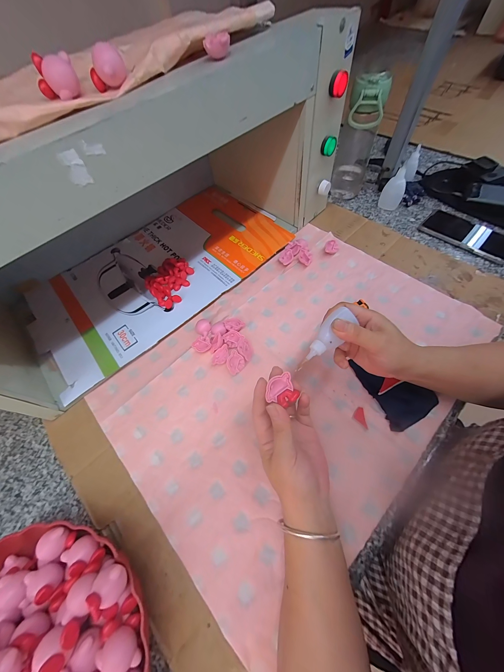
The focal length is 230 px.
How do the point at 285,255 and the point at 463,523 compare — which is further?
the point at 285,255

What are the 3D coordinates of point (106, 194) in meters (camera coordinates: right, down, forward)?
(-0.145, -0.141, 0.233)

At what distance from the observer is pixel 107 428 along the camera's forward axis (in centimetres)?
34.8

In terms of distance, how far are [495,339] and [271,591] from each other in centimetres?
46.6

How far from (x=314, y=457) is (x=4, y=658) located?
311mm

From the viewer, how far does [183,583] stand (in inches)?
10.26

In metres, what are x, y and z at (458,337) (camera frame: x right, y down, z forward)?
(0.326, 0.002, 0.369)

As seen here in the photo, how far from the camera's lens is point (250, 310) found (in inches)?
16.81

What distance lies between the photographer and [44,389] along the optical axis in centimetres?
35.5

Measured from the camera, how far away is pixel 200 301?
434 mm

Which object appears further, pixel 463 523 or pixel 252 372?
pixel 252 372

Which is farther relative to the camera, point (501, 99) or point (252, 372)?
point (501, 99)

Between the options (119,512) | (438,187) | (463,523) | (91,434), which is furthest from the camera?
(438,187)

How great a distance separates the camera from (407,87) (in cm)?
74.7

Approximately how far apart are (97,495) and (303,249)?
521 millimetres

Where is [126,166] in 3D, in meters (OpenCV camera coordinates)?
(-0.125, -0.168, 0.232)

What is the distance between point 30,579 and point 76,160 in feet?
1.336

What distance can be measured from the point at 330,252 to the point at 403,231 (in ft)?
0.580

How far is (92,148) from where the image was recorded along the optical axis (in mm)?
207

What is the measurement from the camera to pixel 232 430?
33.2 centimetres

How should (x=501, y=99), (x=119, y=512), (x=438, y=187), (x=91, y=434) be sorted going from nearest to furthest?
1. (x=119, y=512)
2. (x=91, y=434)
3. (x=438, y=187)
4. (x=501, y=99)

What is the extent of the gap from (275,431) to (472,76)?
1243 millimetres

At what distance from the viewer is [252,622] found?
239mm
